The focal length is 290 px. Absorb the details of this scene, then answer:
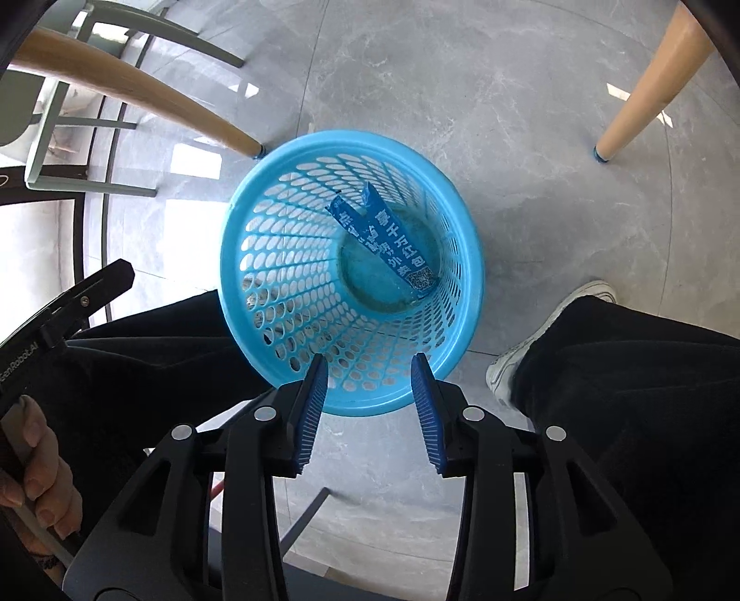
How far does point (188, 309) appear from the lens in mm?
356

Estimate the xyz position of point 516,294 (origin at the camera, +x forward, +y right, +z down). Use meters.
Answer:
(0.427, 0.245, 0.005)

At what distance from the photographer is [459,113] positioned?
1.306ft

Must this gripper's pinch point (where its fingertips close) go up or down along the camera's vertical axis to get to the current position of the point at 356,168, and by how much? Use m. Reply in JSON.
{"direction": "up", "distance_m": 0.168}

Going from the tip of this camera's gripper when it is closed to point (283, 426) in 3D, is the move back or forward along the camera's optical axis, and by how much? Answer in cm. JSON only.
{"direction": "back", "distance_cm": 5.6}

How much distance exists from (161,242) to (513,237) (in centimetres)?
88.0

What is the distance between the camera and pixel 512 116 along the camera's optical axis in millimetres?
371

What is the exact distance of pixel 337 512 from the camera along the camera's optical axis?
0.655 metres

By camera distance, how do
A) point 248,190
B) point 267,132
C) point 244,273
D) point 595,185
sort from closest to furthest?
point 248,190
point 244,273
point 595,185
point 267,132

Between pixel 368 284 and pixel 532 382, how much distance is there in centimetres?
31.5

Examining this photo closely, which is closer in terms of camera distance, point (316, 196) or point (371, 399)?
point (371, 399)

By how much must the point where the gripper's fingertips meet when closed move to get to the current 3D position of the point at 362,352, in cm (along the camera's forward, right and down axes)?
(24.2, -0.9, 4.4)

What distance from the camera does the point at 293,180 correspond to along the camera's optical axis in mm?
288

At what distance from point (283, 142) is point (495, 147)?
1.318ft

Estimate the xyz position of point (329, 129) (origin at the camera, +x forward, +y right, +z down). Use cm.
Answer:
(46.9, -7.3, -30.4)

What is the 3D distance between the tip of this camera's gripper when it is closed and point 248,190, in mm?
226

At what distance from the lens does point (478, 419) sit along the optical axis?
0.073 m

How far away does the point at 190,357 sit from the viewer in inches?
11.57

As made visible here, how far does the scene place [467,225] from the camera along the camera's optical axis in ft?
0.660

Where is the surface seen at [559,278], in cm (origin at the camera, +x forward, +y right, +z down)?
(39.9, 31.9, -2.2)

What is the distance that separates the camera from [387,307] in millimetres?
498

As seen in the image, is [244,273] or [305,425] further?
[244,273]

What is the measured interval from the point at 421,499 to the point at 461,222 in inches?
26.61

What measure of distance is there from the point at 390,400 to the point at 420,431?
1.114 feet

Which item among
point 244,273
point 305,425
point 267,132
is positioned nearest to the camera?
point 305,425

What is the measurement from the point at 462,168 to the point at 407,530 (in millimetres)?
910

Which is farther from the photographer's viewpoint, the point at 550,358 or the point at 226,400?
the point at 226,400
